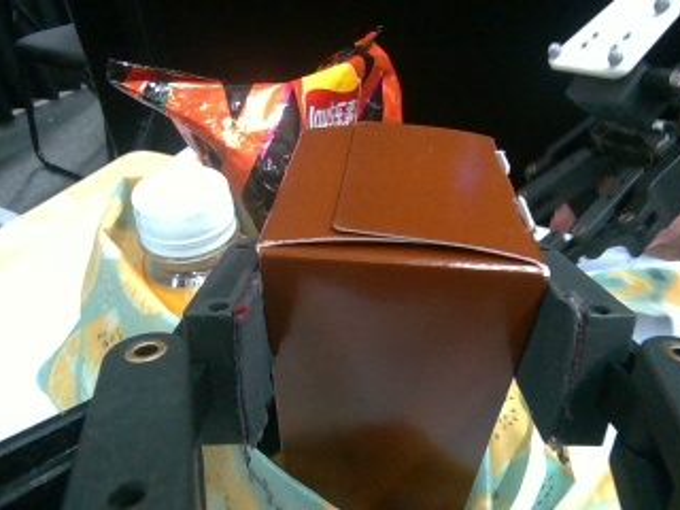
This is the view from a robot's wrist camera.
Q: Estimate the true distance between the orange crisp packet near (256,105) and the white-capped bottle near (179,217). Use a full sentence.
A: The direct distance between the orange crisp packet near (256,105) and the white-capped bottle near (179,217) works out to 0.078 meters.
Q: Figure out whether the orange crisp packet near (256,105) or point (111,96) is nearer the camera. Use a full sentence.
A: Looking at point (111,96) and the orange crisp packet near (256,105), what sits nearer the lens is the orange crisp packet near (256,105).
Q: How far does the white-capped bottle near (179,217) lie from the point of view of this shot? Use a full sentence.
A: From the viewpoint of this photo, the white-capped bottle near (179,217) is 0.136 meters away.
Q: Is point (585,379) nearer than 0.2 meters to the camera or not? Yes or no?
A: Yes.
